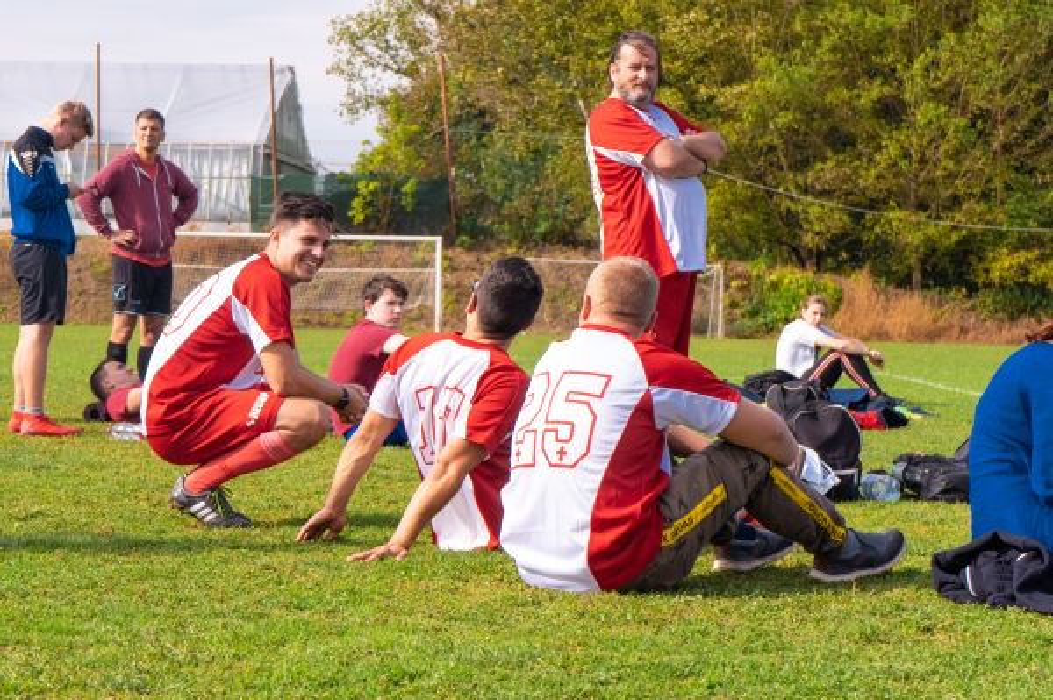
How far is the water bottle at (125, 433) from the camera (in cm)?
1560.0
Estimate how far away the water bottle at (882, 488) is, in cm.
1234.2
